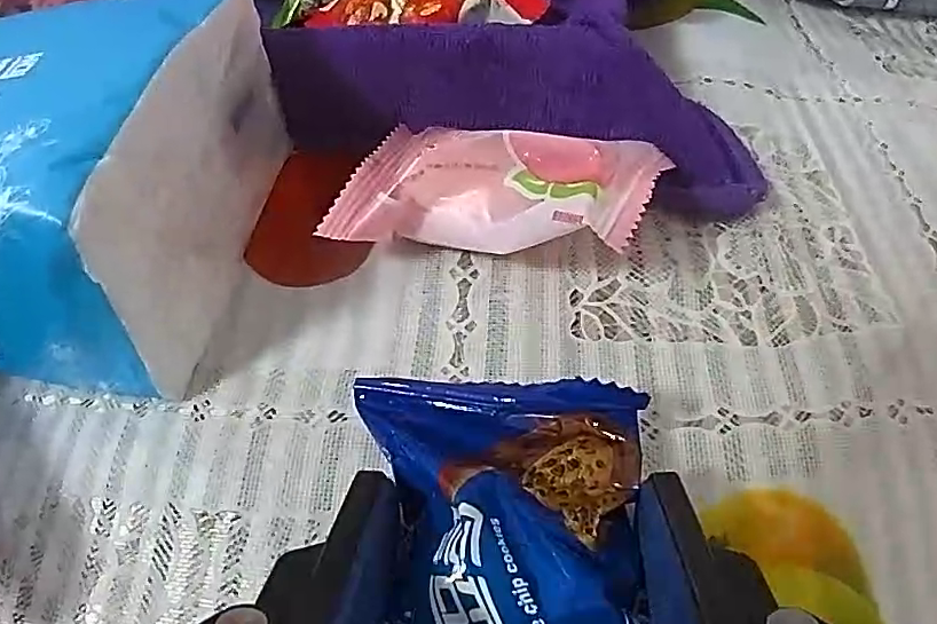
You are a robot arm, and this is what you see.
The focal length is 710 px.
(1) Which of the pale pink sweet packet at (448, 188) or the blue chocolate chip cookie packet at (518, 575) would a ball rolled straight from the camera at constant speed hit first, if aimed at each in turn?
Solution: the blue chocolate chip cookie packet
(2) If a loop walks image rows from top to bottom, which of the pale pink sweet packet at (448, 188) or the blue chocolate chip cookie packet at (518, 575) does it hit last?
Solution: the blue chocolate chip cookie packet
